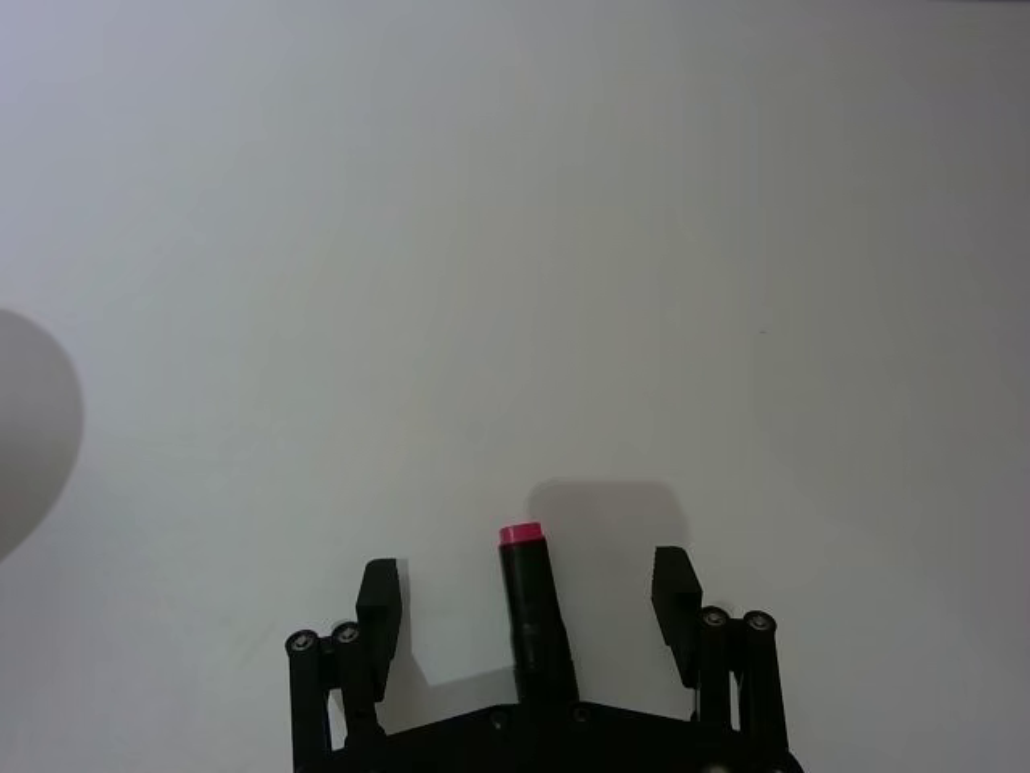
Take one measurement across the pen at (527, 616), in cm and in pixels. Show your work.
Real size ~ 1.5 cm
Endpoints: (509, 619), (560, 612)
Apparent size = sqrt((560 - 509)**2 + (619 - 612)**2) = 51 px
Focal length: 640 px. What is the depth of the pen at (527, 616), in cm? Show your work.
Distance from the camera = focal length * real size / apparent size = 640 * 1.5 / 51 = 18.8 cm
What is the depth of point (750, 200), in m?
0.264
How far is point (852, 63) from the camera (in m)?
0.301
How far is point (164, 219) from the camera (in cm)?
22.7
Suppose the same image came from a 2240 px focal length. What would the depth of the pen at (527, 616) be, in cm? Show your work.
Distance from the camera = focal length * real size / apparent size = 2240 * 1.5 / 51 = 65.9 cm
